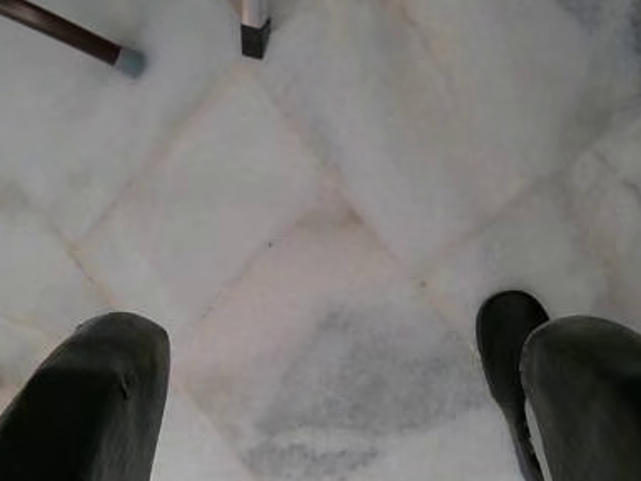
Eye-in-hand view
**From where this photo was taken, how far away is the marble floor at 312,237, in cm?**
About 66.0 cm.

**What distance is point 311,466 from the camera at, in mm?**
Depth: 650 mm.

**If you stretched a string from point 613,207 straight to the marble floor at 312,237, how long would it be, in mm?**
roughly 278 mm

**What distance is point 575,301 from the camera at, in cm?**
Roughly 63.0 cm.

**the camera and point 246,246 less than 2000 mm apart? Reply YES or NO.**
YES

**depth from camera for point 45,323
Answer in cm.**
Around 69.3 cm.

